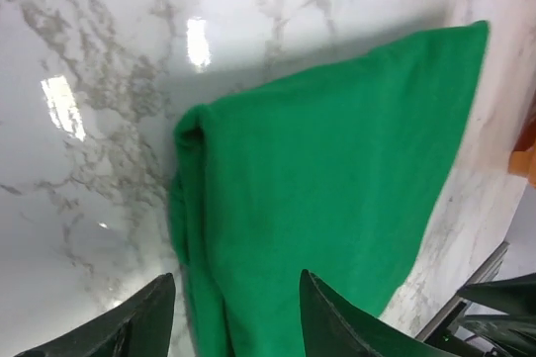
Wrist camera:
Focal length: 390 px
find the forward offset of the green cloth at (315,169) from the fingertips along the approach axis
No need to be exact.
Answer: Around 5cm
Sideways, where's the green cloth compared to the fingertips? No need to be exact.
Answer: Right by 4cm
